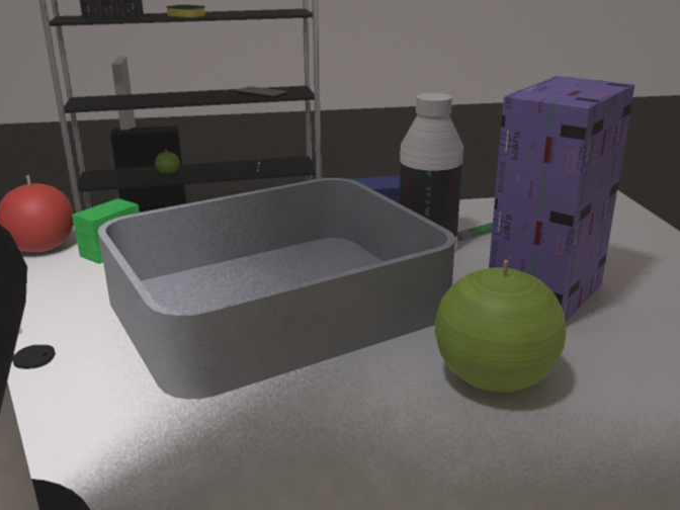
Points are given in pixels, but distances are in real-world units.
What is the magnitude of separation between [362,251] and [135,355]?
23.2 centimetres

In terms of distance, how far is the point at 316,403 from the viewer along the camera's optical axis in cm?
43.9

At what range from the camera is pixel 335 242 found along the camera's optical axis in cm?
65.7

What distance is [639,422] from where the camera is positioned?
420 mm

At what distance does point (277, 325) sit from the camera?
45.1 centimetres

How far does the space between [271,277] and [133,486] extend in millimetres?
246

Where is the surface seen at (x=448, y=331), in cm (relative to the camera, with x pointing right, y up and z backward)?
(6.6, -4.6, -42.7)

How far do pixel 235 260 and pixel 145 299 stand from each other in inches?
7.44

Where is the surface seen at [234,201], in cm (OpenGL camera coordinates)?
(-9.1, 4.6, -60.5)

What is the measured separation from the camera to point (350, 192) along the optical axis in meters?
0.640

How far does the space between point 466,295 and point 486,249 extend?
0.761 ft

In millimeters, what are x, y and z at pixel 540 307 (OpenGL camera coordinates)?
(118, -31, -415)

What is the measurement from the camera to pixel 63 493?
32.1 cm

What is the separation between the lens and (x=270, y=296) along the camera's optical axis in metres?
0.440

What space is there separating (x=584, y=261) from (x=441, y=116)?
16.8cm

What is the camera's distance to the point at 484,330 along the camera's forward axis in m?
0.411

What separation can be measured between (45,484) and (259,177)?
74.30 inches

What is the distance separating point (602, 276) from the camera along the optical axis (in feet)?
1.888
